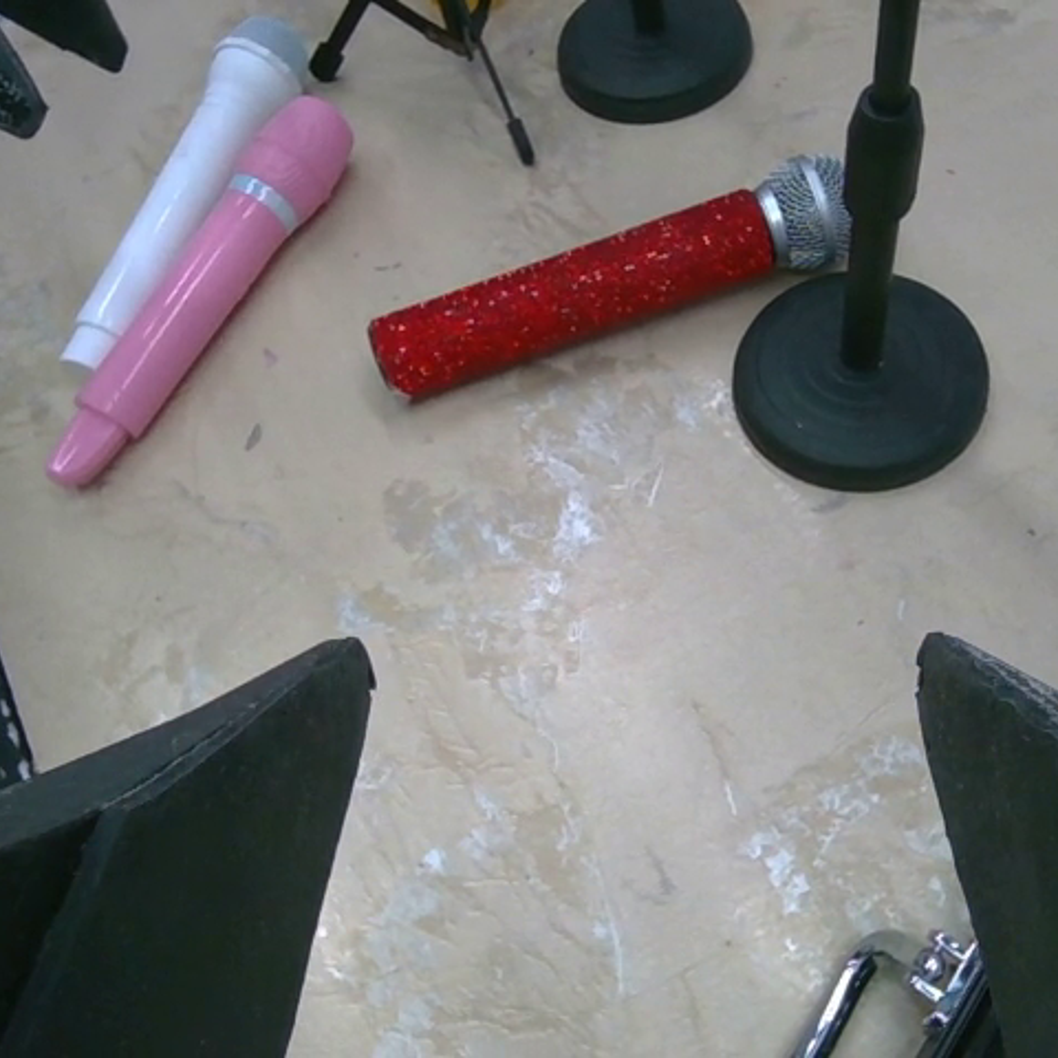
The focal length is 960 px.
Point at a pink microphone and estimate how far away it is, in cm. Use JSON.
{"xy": [287, 170], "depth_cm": 48.2}
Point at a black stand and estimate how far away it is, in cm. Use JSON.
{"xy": [651, 56], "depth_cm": 51.9}
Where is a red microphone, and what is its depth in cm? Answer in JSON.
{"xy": [547, 307], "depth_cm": 42.5}
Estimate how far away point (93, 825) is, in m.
0.078
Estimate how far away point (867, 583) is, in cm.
38.2
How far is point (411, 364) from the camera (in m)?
0.423
